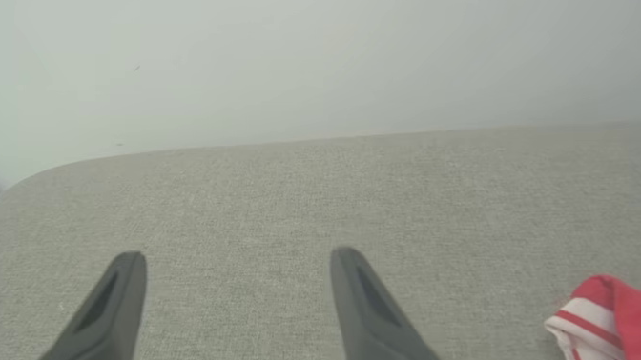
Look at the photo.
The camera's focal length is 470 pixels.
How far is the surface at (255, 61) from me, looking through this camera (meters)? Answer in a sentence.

The surface at (255, 61) lies at roughly 0.635 meters from the camera.

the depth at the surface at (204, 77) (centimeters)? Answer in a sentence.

Looking through the camera, the surface at (204, 77) is about 64.9 centimeters away.

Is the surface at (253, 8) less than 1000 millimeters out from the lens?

yes

